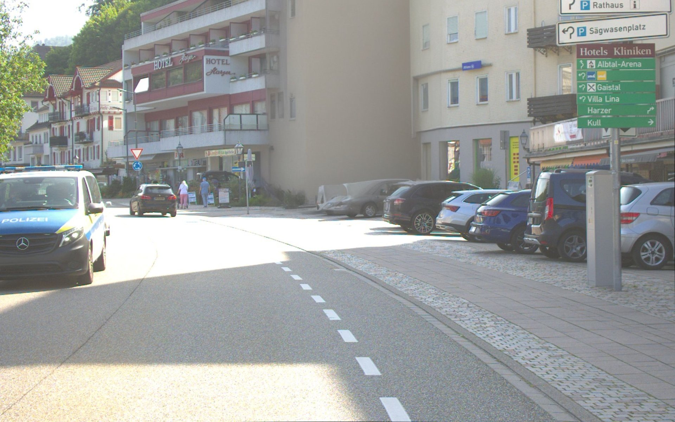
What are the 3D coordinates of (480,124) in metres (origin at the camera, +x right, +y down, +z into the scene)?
(8.38, -4.73, 69.53)

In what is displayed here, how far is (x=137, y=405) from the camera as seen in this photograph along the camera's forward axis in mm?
8451

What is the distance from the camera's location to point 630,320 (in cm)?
1381

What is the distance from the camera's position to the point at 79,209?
1962 centimetres

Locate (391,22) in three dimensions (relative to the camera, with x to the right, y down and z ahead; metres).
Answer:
(3.55, -11.61, 76.54)

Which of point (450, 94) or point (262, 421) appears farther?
point (450, 94)

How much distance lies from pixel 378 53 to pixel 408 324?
214ft

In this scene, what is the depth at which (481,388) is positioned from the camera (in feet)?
30.7

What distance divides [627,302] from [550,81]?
50.4 meters

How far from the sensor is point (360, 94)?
261 ft

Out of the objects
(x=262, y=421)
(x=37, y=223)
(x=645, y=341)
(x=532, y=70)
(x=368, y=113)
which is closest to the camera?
(x=262, y=421)

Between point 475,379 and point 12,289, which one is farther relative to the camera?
point 12,289

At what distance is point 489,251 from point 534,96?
3934 cm

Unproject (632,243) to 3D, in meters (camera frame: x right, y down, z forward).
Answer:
(5.19, 0.64, 21.03)

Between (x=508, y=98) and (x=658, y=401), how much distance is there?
2349 inches

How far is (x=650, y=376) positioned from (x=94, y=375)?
4.55 m

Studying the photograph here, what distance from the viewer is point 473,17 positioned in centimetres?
6992

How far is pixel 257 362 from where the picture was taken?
35.0 ft

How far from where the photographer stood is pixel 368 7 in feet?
260

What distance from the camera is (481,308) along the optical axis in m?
15.3

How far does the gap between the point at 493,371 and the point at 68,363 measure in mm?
3642

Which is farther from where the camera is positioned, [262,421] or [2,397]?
[2,397]

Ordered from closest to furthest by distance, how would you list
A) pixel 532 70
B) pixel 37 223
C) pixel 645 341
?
pixel 645 341 → pixel 37 223 → pixel 532 70
